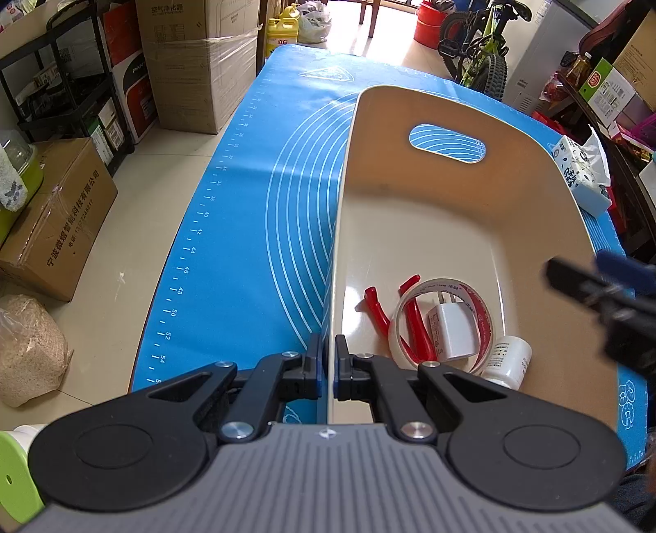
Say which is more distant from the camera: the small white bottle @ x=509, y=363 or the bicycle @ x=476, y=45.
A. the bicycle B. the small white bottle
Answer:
A. the bicycle
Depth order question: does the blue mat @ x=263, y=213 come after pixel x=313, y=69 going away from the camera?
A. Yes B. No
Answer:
B. No
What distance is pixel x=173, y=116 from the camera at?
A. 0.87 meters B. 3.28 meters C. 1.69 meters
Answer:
A. 0.87 meters
